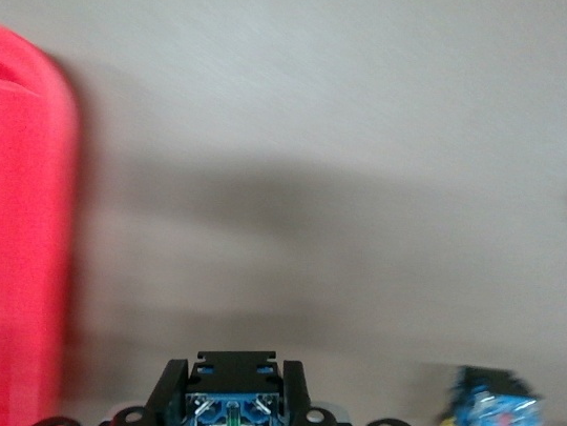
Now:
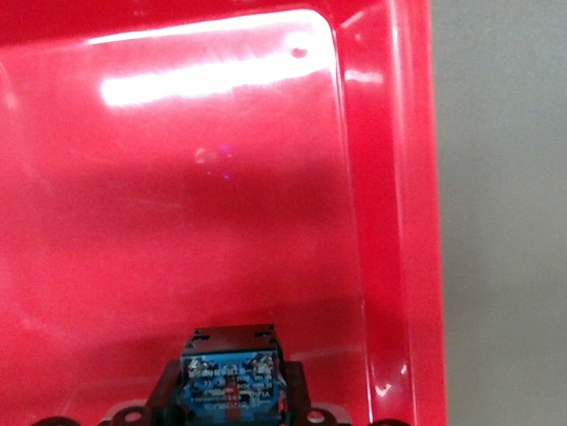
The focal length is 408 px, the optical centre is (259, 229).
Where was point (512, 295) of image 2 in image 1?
[146, 347]
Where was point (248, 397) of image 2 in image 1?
moved
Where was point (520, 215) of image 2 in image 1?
[160, 290]
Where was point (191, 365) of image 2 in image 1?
moved
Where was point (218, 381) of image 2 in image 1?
moved
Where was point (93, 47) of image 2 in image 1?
out of view
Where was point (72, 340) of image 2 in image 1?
out of view
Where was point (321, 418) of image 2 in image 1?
on the gripper
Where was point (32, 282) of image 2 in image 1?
out of view
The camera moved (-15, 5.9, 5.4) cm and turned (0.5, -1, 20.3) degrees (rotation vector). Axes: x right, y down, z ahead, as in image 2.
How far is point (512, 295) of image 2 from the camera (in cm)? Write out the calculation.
In image 1: (146, 347)
Lens distortion: small
With the camera's turn undone = (146, 347) rotated by (-0.5, 1, -20.3) degrees = (202, 381)
Shift in x = 202 - 512 = -310 px
Pixels from centre = 202 - 259 = -57 px
Depth = (focal length * move right - pixels from centre * move ahead) / shift = (408 * (-15) - (-57) * 5.4) / (-310) = (-6120 - (-307.8)) / (-310) = -5812.2 / (-310) = 18.7 cm
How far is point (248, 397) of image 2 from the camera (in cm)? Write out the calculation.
In image 1: it moved, so can't triangulate
Estimated depth: about 13.2 cm
